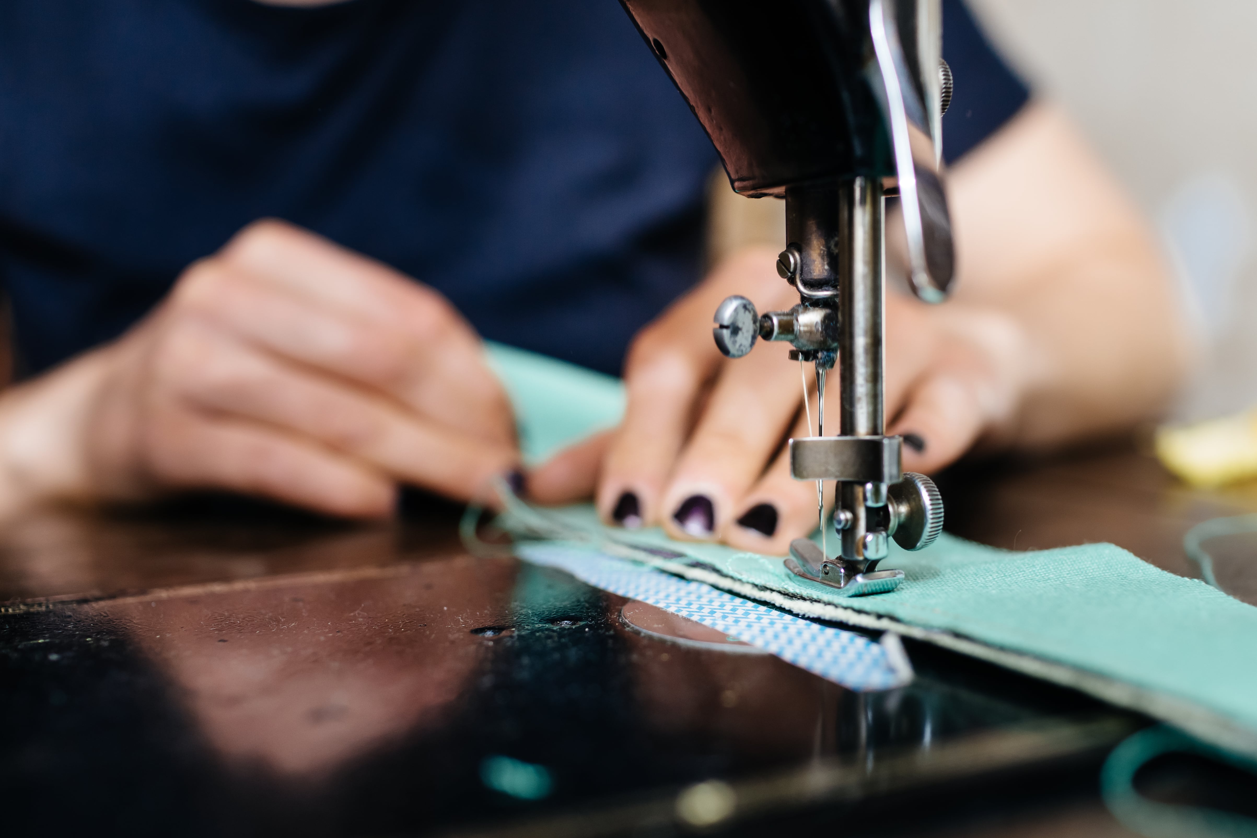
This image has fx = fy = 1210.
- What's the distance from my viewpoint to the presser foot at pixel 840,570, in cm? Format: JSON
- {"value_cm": 23.3}
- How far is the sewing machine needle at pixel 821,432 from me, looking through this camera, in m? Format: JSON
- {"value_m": 0.243}
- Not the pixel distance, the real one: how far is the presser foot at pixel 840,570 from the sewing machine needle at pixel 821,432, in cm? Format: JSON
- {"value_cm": 2.8}
